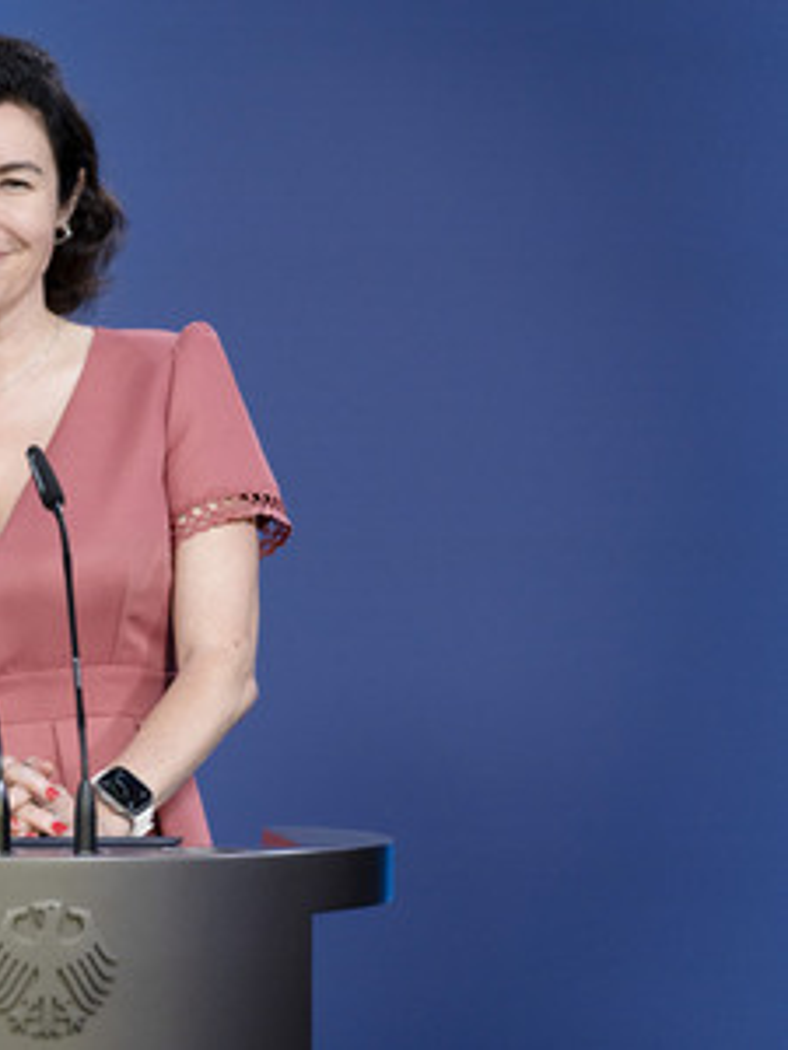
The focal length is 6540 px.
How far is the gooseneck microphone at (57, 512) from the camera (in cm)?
513.0
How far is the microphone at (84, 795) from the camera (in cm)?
513.0
